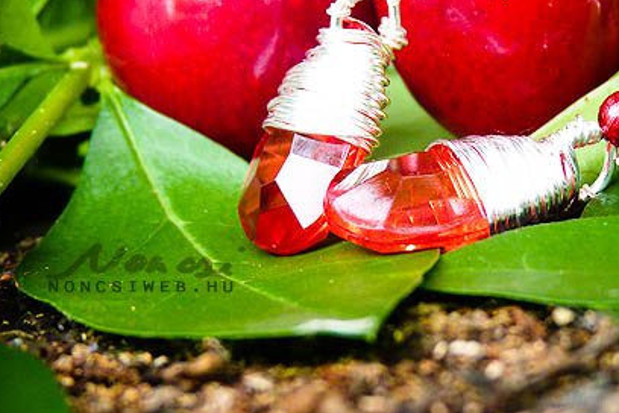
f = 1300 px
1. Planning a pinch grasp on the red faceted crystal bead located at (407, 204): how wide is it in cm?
0.8 cm
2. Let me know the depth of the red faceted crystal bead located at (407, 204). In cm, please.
10.4 cm
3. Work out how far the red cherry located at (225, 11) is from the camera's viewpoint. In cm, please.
11.6 cm
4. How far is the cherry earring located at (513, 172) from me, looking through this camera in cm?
10.6 cm
